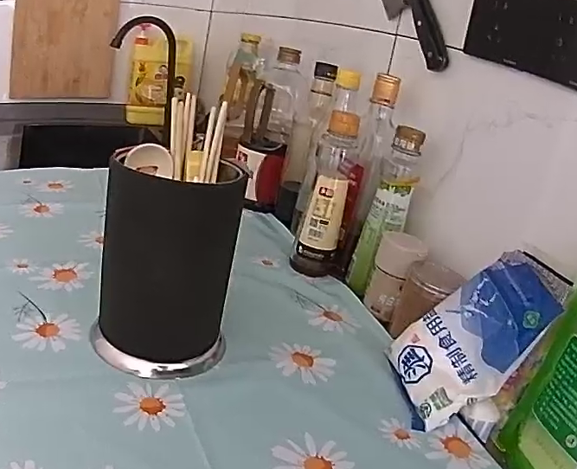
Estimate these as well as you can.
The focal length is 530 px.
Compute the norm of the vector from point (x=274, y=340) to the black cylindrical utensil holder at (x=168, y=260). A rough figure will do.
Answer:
Around 0.16 metres, point to point.
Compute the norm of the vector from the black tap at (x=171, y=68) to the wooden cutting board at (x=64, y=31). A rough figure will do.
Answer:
Around 0.29 metres, point to point.
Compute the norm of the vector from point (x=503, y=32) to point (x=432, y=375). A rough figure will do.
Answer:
Around 0.35 metres, point to point.
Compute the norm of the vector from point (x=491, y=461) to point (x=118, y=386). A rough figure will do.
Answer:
Around 0.32 metres, point to point.
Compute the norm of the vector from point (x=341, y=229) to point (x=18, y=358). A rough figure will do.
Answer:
Around 0.40 metres, point to point.
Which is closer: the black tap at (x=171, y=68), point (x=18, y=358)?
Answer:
Point (x=18, y=358) is closer to the camera.
